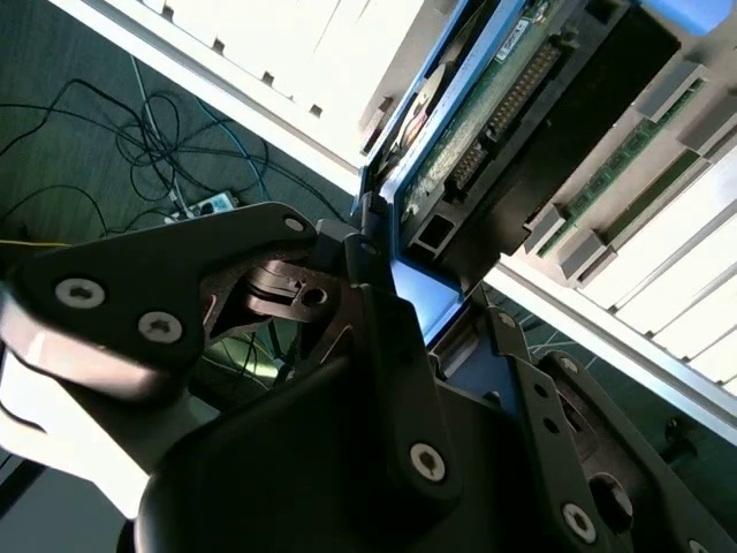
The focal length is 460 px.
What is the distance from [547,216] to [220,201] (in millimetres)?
1123

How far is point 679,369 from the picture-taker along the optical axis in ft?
1.256

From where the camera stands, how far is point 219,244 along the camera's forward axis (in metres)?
0.091

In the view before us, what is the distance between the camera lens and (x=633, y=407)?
55.83 inches

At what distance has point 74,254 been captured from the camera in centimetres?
7.3

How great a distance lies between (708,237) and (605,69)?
0.302 meters

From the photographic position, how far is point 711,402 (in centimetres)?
40.0

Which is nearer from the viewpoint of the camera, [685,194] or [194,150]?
[685,194]

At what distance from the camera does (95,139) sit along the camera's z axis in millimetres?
1267

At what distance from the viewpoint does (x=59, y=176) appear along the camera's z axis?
1.338m

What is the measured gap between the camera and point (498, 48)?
0.412 feet

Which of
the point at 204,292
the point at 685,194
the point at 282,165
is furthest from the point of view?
the point at 282,165

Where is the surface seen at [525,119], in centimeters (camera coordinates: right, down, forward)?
(3.7, -3.7, 10.7)

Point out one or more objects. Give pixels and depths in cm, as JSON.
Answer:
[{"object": "disk", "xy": [507, 128], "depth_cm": 11.0}]

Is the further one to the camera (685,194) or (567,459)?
(685,194)

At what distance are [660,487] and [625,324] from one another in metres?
0.319

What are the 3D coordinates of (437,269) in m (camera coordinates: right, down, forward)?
(0.020, -0.002, 0.130)

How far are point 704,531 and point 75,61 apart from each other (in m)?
1.487
